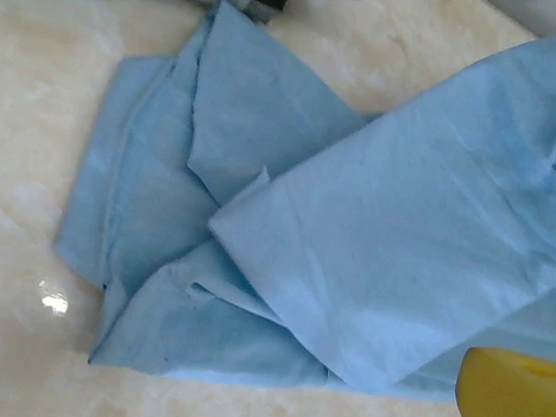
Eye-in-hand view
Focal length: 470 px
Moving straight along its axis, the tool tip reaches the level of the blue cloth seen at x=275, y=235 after 17.2 cm.
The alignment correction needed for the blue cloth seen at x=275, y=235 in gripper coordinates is 3.0 cm to the right and 7.1 cm down.
